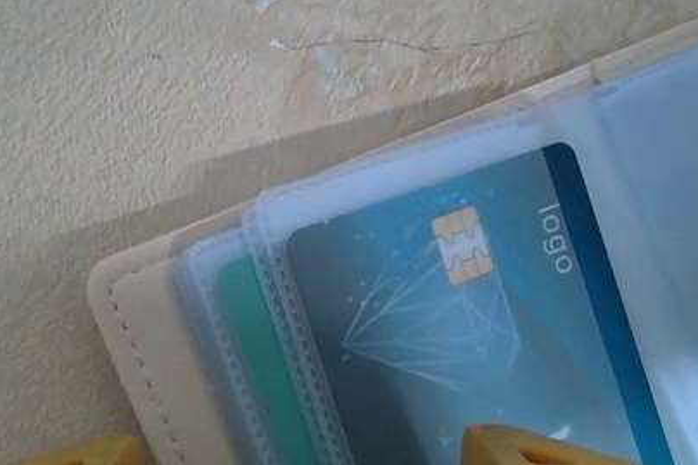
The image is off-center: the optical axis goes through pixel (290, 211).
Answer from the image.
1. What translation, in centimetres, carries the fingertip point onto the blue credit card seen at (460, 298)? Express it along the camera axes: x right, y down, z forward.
[2.6, -2.1, 1.3]
